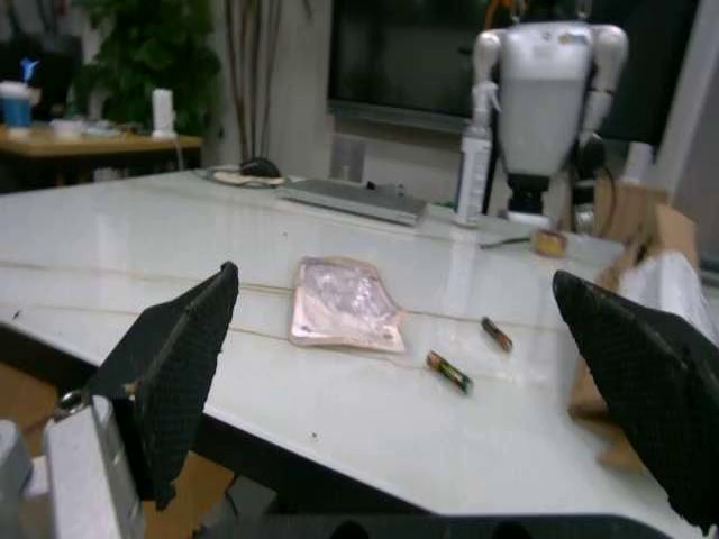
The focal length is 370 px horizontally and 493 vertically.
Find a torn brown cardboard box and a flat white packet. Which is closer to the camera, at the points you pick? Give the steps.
Torn brown cardboard box: pixel (657, 241), depth ≈ 33.4 cm
Flat white packet: pixel (346, 303), depth ≈ 39.6 cm
Comparison: 33.4 < 39.6
Answer: torn brown cardboard box
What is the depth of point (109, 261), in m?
0.431
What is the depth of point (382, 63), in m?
2.327
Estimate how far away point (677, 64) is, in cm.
182.7
